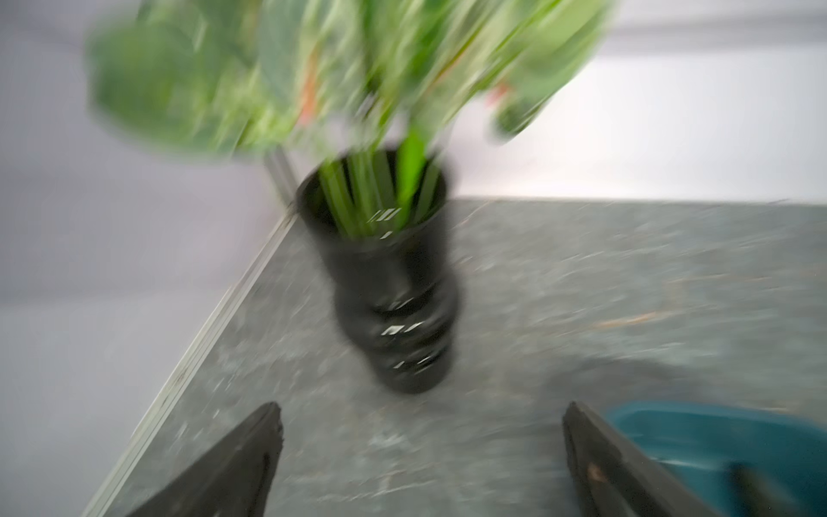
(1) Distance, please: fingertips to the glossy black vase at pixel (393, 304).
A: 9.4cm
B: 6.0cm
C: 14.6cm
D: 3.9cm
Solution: A
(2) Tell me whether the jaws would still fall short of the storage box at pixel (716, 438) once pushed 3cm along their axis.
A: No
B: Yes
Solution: B
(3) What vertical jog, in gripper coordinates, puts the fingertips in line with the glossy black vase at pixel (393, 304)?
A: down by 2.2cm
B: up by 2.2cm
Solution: A
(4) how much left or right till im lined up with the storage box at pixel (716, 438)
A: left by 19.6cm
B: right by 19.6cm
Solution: B
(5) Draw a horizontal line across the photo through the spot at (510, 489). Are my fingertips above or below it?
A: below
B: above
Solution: B
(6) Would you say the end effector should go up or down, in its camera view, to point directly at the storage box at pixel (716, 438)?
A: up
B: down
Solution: B
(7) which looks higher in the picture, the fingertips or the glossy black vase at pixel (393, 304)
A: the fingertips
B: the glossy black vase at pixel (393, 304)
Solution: B
